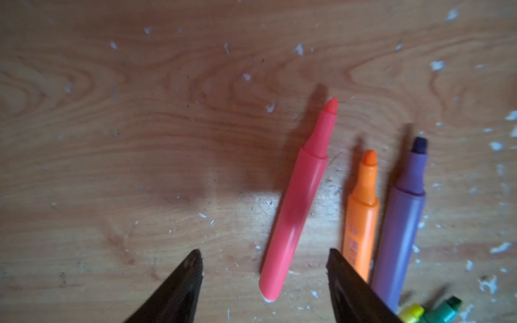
Is the width of the pink pen seen at 313,158 above 3 centimetres? No.
I'm wondering how far the orange pen seen at 363,201 is from the pink pen seen at 313,158. 3.7 centimetres.
